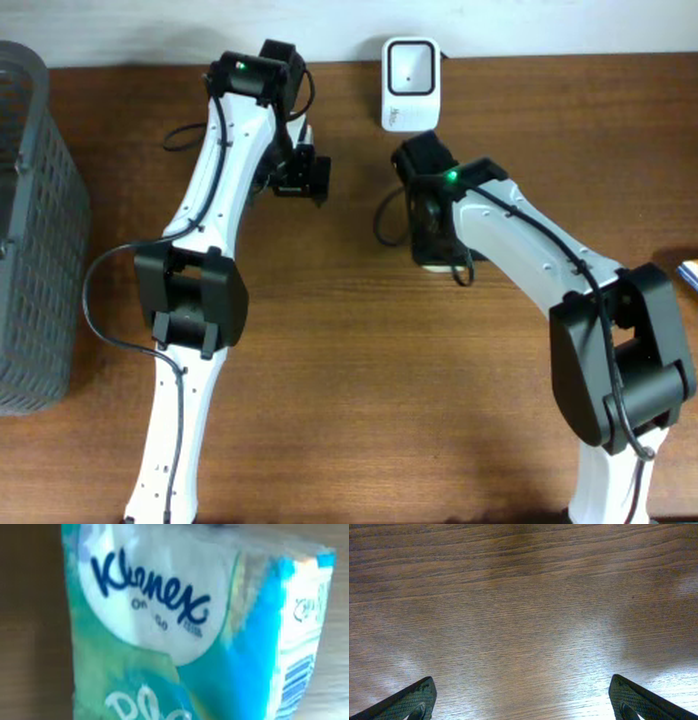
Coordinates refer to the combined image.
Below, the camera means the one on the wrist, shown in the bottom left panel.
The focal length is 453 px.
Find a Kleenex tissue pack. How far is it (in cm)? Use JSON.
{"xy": [191, 672], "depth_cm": 8.5}
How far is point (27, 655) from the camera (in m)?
0.124
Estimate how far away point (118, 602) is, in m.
0.088
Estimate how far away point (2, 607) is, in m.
0.120
